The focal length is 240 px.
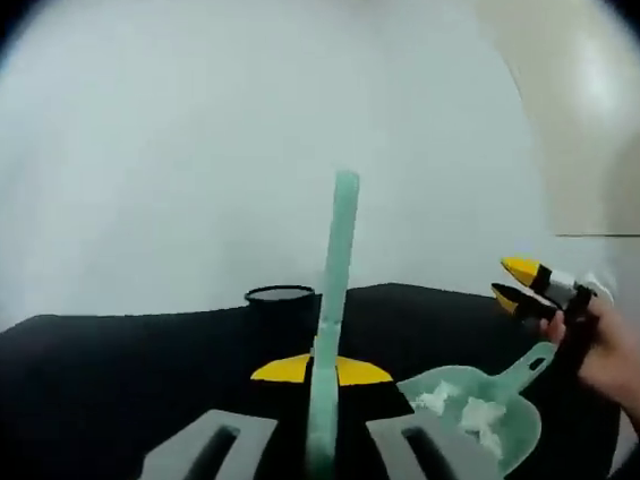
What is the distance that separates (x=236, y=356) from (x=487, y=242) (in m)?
0.577

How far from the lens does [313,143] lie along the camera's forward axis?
665 mm

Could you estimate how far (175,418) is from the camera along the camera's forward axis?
0.145m

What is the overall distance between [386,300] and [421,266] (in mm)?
210

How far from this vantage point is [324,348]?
88mm

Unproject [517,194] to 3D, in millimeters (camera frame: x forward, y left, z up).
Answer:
(395, -441, 107)

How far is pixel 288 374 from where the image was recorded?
0.276ft

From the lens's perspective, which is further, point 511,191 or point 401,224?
point 401,224

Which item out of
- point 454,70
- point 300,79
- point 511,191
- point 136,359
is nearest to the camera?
point 136,359

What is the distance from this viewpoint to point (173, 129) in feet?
1.624

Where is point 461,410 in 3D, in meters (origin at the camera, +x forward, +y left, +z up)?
(0.134, -0.117, -0.140)

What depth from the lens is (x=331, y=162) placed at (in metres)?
0.692

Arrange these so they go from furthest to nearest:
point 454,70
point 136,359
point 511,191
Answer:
point 454,70 > point 511,191 > point 136,359

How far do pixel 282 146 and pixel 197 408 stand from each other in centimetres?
62.4

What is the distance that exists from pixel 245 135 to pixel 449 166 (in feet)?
1.837

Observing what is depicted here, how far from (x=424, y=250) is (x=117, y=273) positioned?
2.825ft

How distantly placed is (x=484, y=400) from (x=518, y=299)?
149 millimetres

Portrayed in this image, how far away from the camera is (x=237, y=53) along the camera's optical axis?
54.7cm

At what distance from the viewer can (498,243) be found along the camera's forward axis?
0.448m

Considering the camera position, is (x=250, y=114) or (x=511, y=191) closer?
(x=511, y=191)

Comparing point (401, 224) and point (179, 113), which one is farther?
point (401, 224)

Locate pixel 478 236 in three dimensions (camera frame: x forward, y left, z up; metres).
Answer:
(0.502, -0.393, 0.012)

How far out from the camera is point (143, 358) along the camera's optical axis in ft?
0.827
